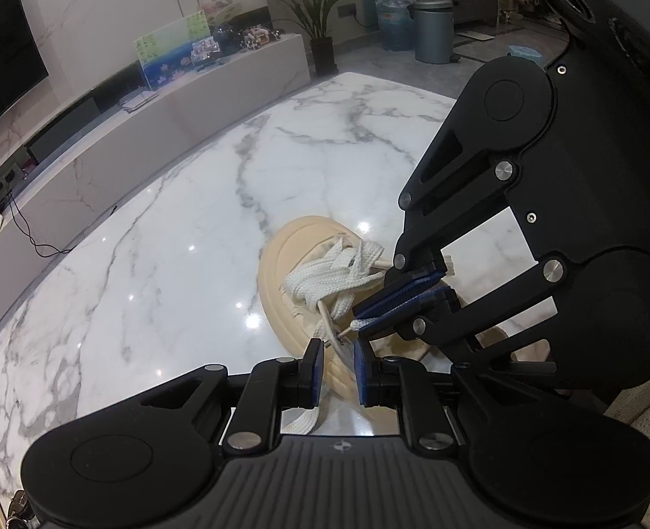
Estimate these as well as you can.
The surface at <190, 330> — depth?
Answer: 295 millimetres
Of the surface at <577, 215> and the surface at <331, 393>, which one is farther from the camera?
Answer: the surface at <331, 393>
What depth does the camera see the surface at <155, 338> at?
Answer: 295 millimetres
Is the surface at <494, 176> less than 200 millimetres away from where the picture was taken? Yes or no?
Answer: yes
